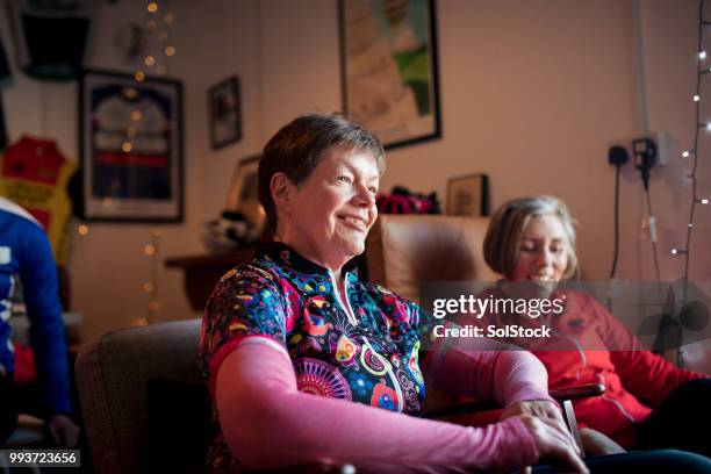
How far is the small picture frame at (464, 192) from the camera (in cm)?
256.1
